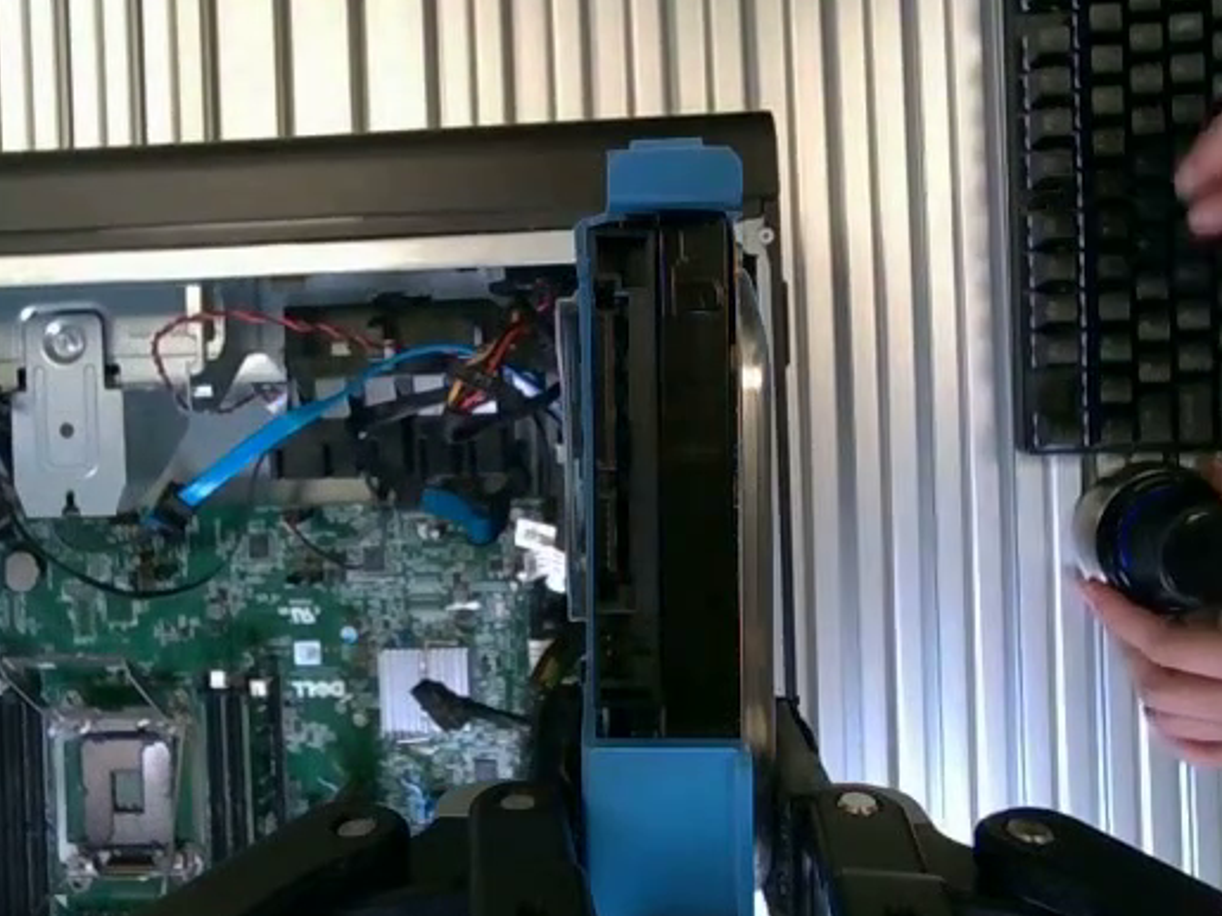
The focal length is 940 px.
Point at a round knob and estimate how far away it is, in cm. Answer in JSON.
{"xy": [1173, 535], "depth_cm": 41.8}
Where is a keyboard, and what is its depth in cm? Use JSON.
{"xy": [1137, 103], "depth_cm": 43.6}
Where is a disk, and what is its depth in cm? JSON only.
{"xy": [663, 482], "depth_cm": 11.9}
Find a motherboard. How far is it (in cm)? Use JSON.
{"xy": [307, 672], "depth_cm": 46.9}
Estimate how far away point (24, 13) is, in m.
0.497
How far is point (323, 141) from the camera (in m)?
0.319
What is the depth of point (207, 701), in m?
0.464
